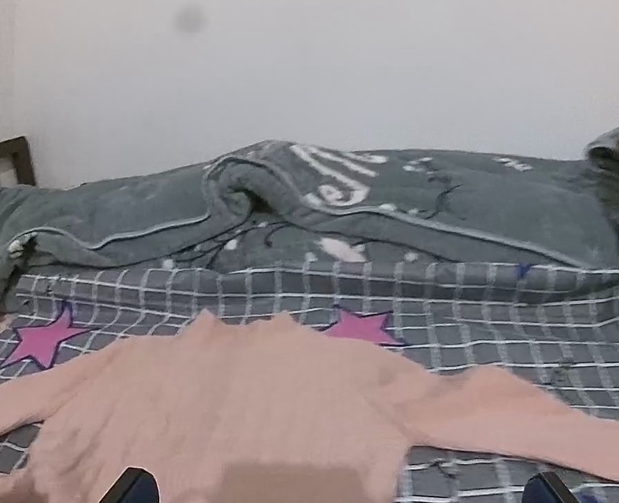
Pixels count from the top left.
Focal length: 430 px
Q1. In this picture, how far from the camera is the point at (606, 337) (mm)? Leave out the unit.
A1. 485

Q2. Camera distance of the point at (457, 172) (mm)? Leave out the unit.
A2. 738

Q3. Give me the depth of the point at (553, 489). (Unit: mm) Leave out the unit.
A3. 76

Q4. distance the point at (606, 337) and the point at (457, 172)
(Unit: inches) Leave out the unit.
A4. 15.2

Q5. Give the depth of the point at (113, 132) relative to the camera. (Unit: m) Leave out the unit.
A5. 1.091

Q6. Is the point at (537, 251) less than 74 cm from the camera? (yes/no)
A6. Yes.

